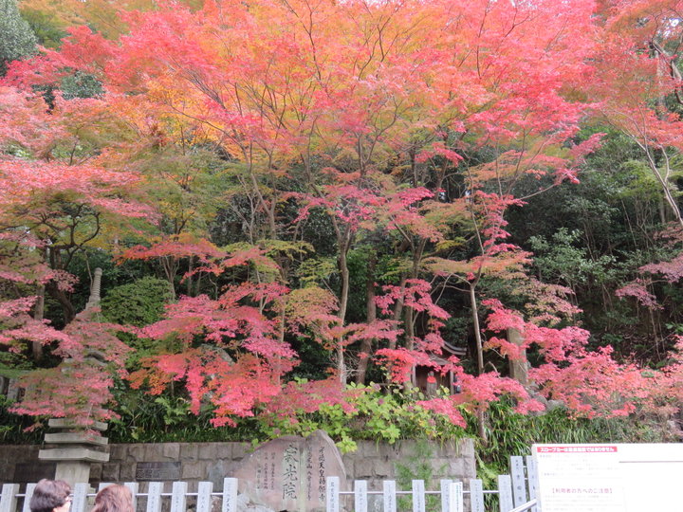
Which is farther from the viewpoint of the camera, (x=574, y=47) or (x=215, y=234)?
(x=215, y=234)

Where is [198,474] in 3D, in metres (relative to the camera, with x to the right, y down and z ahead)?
(-2.28, 3.49, 8.47)

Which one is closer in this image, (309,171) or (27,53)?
(309,171)

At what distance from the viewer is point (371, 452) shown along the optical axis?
8336 mm

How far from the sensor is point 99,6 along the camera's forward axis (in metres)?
14.1

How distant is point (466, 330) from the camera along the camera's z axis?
42.1 feet

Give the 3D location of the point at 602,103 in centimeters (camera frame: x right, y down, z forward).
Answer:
(470, -274, 955)

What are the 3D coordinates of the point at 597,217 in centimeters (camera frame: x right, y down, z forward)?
(623, -94, 1294)

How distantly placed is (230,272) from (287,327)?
11.3 ft

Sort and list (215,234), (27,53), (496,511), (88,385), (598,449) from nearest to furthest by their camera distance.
(598,449) → (88,385) → (496,511) → (215,234) → (27,53)

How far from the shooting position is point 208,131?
9586 millimetres

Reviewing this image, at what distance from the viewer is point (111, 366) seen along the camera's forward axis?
8391 millimetres

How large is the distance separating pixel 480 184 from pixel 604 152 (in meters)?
5.23

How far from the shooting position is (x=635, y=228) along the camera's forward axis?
1352 centimetres

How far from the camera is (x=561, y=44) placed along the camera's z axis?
30.3 feet

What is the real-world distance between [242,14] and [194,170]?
294 cm

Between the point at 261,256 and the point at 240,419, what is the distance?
2.83 meters

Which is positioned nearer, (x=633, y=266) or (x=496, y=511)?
(x=496, y=511)

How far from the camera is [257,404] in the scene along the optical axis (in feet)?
26.9

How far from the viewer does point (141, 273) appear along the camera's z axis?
12.2 metres

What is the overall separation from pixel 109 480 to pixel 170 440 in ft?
3.57

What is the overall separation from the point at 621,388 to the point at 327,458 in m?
4.82

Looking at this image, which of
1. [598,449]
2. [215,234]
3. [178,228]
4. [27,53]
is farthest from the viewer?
[27,53]
